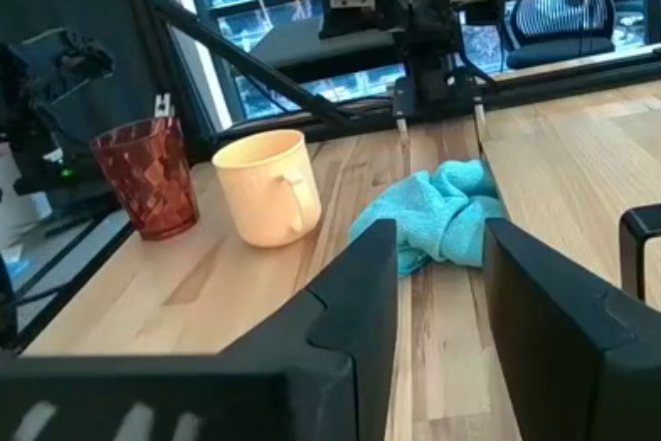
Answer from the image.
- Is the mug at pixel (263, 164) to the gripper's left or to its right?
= left
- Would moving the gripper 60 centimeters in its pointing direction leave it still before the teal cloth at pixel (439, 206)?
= No
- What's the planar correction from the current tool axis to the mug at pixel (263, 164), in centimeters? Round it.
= left by 13, then down by 12
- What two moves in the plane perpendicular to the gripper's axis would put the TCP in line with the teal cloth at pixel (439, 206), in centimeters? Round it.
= right by 2, then down by 14
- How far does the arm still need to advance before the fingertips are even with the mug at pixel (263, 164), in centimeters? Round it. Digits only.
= 34
